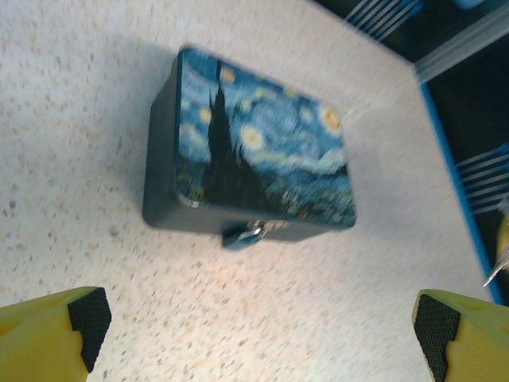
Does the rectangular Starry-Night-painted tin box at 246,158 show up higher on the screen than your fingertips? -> Yes.
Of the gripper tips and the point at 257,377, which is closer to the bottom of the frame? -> The point at 257,377 is nearer the bottom of the frame than the gripper tips.
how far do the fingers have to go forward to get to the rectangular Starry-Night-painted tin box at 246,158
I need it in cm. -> For the fingertips to be even with the rectangular Starry-Night-painted tin box at 246,158, the arm must advance 14.6cm.
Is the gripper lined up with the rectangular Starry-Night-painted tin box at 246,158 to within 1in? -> Yes
